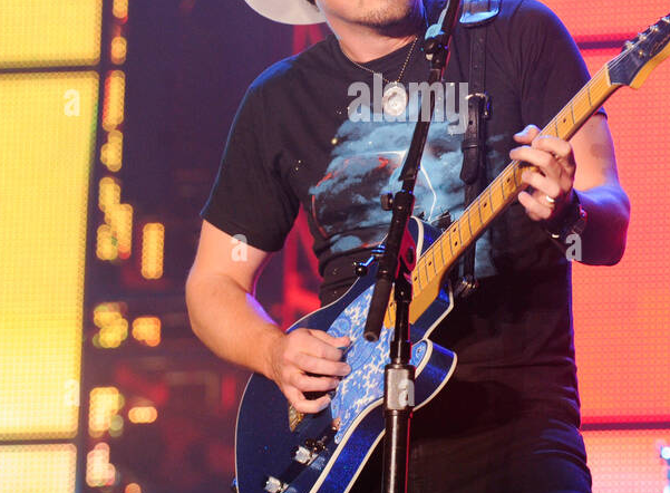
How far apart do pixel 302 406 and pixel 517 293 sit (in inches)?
17.3

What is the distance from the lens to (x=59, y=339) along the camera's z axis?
334 centimetres

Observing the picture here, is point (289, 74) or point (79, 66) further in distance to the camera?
point (79, 66)

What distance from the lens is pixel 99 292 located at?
10.9 ft

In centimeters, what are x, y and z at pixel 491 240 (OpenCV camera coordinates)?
(29, -1, 247)

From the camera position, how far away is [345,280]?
2.58m

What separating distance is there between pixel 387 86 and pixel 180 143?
0.79 meters

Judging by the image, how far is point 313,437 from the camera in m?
2.48

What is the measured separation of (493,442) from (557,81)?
682 millimetres

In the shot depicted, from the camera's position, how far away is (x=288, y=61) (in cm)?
277

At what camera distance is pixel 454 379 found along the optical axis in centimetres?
238

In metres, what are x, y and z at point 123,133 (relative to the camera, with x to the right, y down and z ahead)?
(-0.52, -0.28, 3.32)

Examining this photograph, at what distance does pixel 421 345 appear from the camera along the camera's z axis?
7.50 feet

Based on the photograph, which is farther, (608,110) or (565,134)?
(608,110)

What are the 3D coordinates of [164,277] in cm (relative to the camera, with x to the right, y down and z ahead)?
(-41, 7, 327)

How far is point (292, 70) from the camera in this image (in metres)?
2.74

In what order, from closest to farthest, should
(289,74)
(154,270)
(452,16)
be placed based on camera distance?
(452,16), (289,74), (154,270)

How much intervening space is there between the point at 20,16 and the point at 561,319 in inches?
67.3

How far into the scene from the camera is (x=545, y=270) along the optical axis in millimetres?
2431

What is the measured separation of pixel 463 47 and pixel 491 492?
834mm

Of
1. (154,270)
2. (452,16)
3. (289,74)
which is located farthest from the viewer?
(154,270)

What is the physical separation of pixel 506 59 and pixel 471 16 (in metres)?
0.12

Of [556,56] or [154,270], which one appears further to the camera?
[154,270]
